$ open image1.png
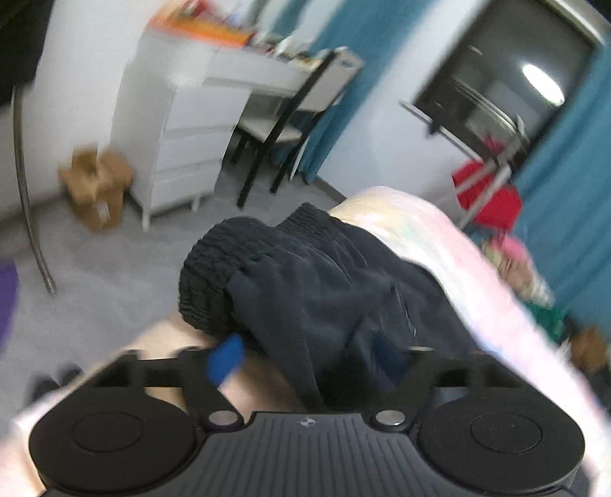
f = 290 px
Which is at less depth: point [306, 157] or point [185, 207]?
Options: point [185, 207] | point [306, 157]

point [185, 207]

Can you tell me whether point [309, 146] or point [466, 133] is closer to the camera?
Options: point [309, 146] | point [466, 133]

point [466, 133]

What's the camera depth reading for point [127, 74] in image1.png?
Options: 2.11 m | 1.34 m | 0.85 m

0.85 m

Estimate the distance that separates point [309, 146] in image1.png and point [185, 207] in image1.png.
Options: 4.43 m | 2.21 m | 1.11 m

1.11 m

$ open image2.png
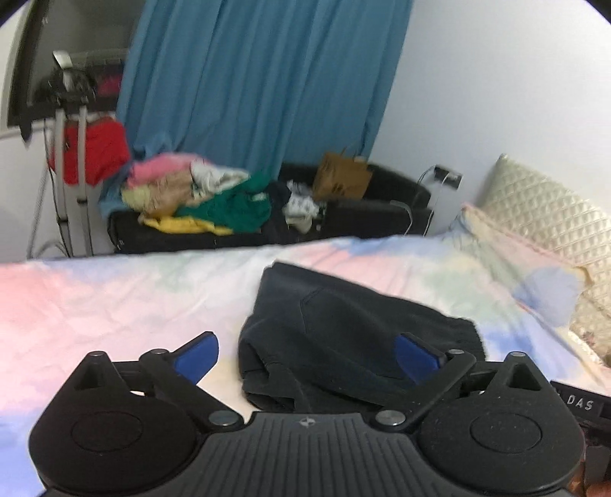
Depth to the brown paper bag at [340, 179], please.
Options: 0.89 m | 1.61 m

1.61 m

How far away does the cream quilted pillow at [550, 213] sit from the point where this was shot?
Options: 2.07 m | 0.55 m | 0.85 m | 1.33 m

0.85 m

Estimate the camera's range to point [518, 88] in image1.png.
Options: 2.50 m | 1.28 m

1.28 m

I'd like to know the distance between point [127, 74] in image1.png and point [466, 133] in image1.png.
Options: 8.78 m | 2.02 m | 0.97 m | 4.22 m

2.02 m

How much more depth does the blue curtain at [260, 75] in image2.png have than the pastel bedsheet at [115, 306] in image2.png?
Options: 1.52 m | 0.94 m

0.94 m

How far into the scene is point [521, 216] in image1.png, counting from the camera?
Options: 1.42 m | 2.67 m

1.42 m

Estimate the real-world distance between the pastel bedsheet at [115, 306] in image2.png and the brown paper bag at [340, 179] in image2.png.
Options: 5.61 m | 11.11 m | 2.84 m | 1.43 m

1.43 m

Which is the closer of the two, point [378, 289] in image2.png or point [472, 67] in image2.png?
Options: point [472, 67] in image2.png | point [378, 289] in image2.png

point [378, 289] in image2.png

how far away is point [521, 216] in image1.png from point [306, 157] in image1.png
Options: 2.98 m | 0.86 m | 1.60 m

1.60 m

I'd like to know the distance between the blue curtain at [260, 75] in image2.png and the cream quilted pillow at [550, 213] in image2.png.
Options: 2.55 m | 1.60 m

1.60 m

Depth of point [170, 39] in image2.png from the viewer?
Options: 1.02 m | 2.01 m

1.02 m

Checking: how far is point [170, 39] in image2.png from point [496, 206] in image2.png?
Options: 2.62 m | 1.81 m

1.81 m

